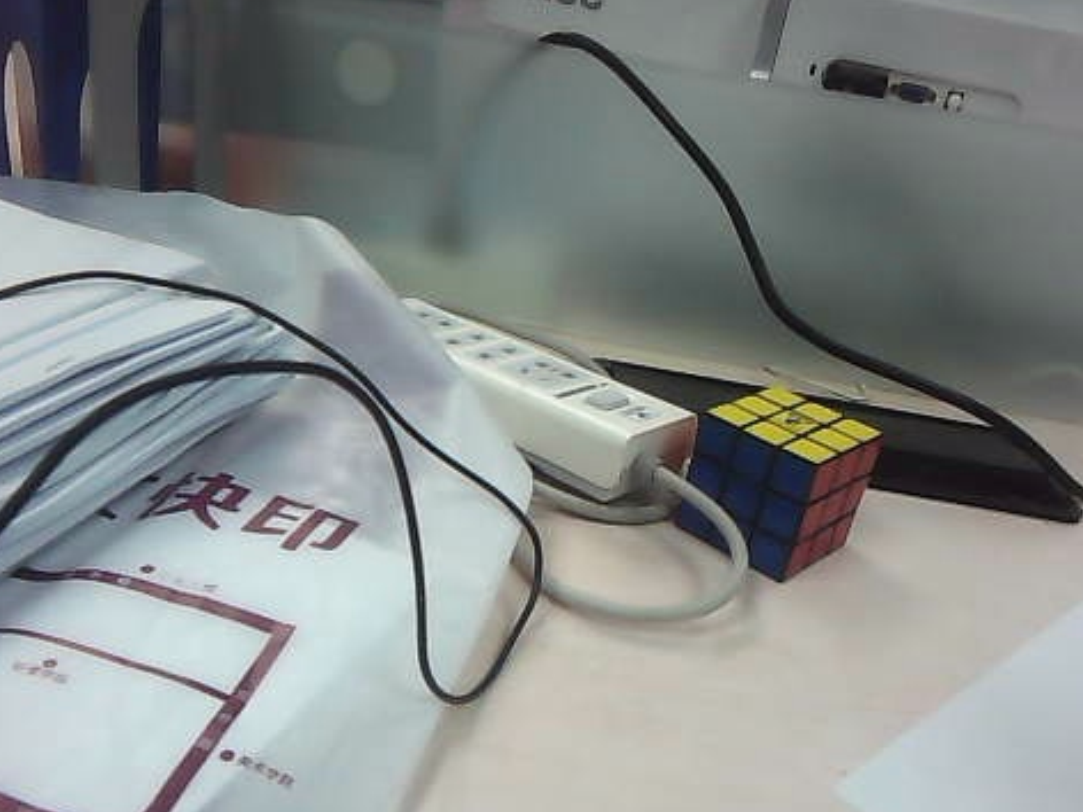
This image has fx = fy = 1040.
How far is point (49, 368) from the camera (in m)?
0.334
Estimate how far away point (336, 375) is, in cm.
41.7
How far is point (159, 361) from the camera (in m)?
0.358
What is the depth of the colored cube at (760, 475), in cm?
45.3
